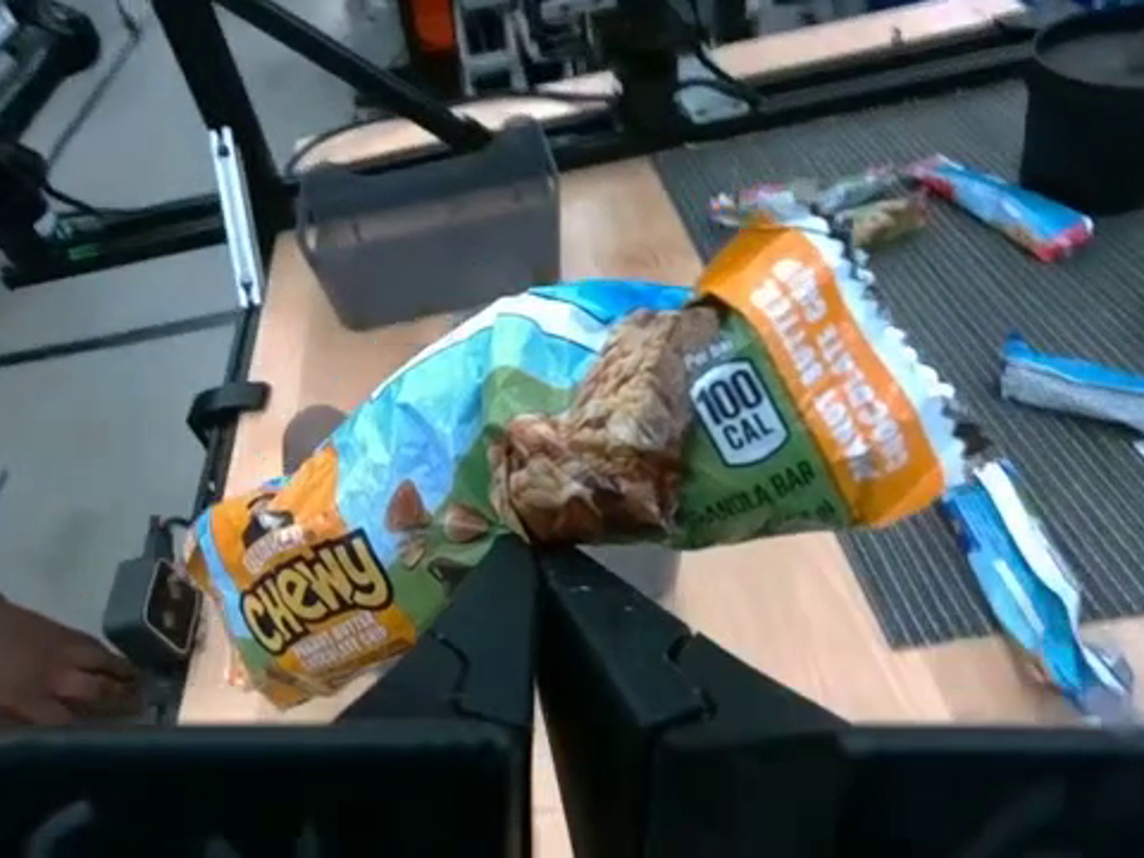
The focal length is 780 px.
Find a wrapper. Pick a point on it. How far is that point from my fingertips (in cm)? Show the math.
Where the fingertips would meet: at (534, 563), depth ≈ 10.9 cm
Wrapper: at (1037, 222), depth ≈ 52.1 cm
Ahead = object depth - fingertip depth = 52.1 - 10.9 = 41.2 cm
Right of the fingertips ≈ 38.3 cm
Down from the fingertips ≈ -16.1 cm
Distance = √(ahead² + right² + down²) = √(41.2² + 38.3² + (-16.1)²) = 58.5 cm
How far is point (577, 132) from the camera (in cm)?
75.9
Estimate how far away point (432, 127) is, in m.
0.708
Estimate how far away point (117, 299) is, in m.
2.659
